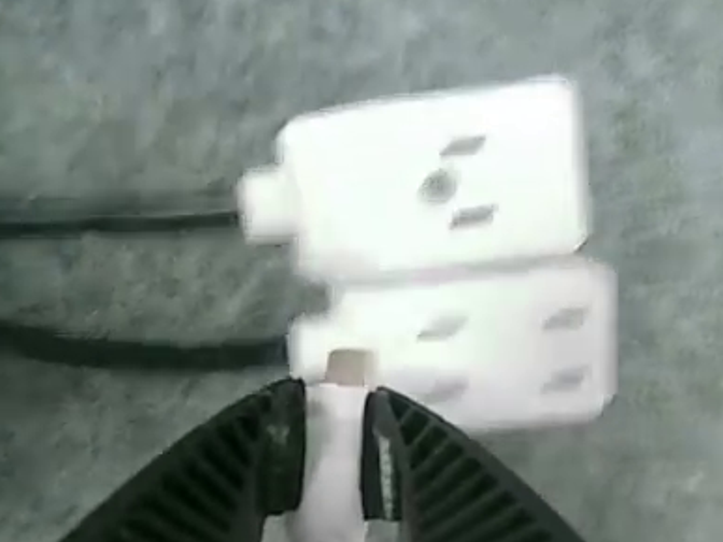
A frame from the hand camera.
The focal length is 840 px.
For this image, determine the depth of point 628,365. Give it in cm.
17.6cm

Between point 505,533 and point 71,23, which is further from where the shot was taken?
Point 71,23

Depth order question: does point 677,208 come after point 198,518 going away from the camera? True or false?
True

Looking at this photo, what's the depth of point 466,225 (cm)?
14.0cm

